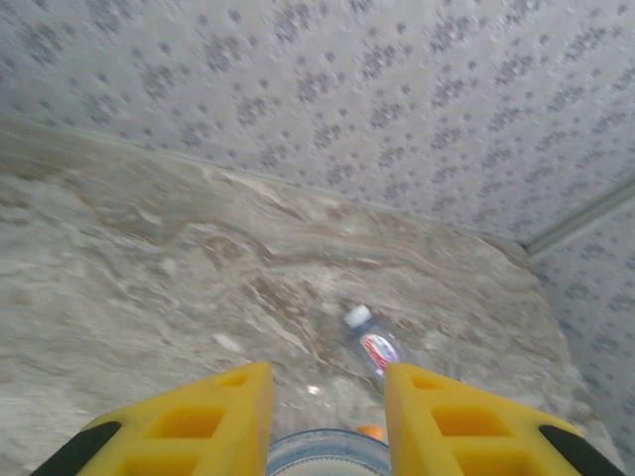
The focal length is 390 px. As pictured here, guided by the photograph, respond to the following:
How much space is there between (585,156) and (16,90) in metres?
0.85

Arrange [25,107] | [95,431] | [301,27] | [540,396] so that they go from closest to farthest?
[95,431] < [301,27] < [25,107] < [540,396]

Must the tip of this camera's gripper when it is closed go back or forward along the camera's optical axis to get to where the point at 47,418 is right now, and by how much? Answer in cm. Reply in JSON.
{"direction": "forward", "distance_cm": 23.3}

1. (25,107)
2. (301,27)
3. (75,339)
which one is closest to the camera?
(75,339)

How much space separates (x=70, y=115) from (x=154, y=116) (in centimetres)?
10.0

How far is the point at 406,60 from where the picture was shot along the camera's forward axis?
1.573ft

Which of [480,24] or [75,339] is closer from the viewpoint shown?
[75,339]

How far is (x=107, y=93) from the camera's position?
46.6cm

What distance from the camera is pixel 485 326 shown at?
2.168 feet

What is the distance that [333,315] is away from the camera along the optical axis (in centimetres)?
52.3

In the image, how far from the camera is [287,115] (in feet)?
1.73

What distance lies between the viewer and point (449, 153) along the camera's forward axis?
62.8 centimetres

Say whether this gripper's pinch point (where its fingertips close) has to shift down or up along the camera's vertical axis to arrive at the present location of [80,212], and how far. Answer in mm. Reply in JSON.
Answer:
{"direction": "up", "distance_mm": 64}

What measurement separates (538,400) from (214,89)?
67.4cm

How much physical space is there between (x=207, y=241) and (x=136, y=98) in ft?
0.64

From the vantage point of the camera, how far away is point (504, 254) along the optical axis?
2.676 feet

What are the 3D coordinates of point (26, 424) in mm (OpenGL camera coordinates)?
(-244, -154, -317)

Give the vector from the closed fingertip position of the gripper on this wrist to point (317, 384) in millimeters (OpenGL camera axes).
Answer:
(-8, -137, -366)

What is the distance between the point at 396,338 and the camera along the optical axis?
0.55 m

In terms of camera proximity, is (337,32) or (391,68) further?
(391,68)

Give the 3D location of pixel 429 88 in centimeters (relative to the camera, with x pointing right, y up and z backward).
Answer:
(14.3, 20.0, -51.8)

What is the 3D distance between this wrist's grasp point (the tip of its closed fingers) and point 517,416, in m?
0.04

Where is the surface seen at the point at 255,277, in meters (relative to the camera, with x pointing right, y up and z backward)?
(-0.085, -0.049, -0.497)

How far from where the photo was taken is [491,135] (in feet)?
1.99

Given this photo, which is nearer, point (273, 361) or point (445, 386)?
point (445, 386)

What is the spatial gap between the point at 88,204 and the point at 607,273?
0.91m

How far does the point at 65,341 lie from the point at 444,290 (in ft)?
1.76
